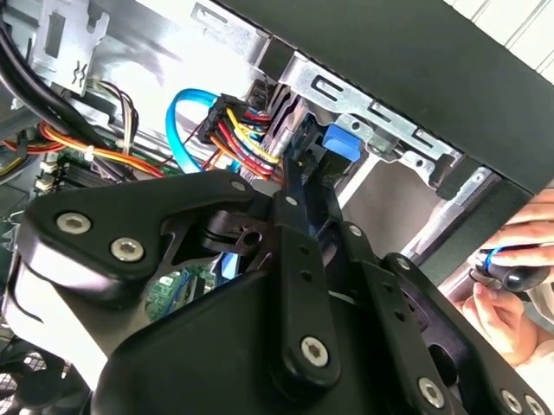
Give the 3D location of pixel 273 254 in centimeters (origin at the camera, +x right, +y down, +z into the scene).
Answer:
(-0.1, 1.3, 9.1)

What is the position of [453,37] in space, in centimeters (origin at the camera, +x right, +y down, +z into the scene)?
(5.9, -5.6, 11.3)

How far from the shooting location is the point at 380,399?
0.224 ft

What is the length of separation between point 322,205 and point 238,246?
45mm

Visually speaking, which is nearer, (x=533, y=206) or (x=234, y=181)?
(x=234, y=181)

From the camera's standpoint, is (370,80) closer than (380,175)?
Yes

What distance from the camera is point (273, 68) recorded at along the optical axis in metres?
0.121

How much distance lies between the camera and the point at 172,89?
0.287m

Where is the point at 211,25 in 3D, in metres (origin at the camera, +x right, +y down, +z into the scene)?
(-0.021, -0.060, 0.112)

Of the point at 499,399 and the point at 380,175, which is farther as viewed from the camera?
the point at 380,175

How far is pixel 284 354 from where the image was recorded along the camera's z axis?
0.199 ft

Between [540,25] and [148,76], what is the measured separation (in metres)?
0.319

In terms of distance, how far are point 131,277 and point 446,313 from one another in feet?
0.287

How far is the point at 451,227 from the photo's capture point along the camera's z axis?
0.158 metres

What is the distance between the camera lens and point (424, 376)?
68 millimetres

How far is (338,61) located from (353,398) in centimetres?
10.1

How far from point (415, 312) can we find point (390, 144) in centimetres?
7.5

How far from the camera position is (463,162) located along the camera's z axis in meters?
0.143

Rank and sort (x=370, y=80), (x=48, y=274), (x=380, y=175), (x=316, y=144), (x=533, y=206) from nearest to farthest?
(x=48, y=274) → (x=370, y=80) → (x=316, y=144) → (x=380, y=175) → (x=533, y=206)

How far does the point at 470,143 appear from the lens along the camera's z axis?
0.438 feet

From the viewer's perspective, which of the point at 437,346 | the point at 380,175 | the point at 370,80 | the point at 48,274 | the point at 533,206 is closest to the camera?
the point at 48,274

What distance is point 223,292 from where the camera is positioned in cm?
7.6

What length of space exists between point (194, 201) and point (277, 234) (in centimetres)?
2.5
